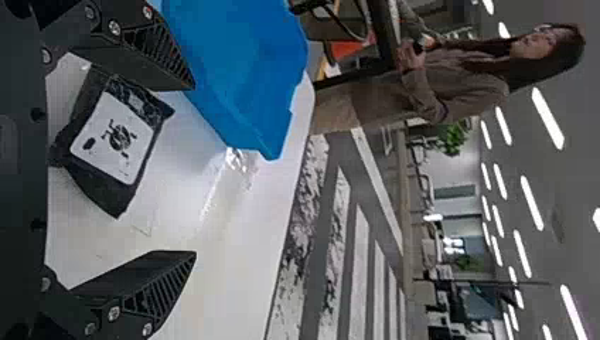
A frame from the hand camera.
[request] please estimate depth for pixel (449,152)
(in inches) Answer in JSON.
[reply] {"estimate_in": 260.3}
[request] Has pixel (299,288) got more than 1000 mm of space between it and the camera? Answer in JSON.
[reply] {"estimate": true}
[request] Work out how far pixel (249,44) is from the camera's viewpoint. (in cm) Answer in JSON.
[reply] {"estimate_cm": 54.3}
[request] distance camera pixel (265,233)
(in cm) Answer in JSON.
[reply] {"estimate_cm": 50.9}
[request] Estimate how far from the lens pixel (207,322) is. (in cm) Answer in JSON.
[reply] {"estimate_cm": 35.3}
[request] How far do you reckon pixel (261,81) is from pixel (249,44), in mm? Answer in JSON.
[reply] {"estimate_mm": 68}
